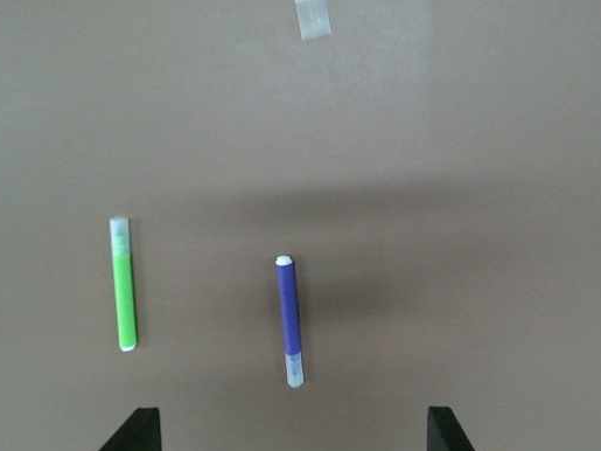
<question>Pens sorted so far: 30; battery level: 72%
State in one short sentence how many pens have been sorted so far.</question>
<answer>So far, 30 pens have been sorted.</answer>
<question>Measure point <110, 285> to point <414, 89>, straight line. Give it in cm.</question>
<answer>Around 32.9 centimeters</answer>
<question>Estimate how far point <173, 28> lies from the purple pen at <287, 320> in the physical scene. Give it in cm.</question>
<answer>Around 26.7 centimeters</answer>
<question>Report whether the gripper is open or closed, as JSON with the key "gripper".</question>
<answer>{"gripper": "open"}</answer>
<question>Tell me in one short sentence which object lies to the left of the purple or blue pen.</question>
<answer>A green pen with a clear cap lies to its left.</answer>
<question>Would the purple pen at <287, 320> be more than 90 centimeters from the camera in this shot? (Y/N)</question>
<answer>N</answer>
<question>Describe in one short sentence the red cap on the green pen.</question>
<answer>The green pen's cap is not red but clear and whitish.</answer>
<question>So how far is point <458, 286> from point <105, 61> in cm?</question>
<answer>Around 36.1 centimeters</answer>
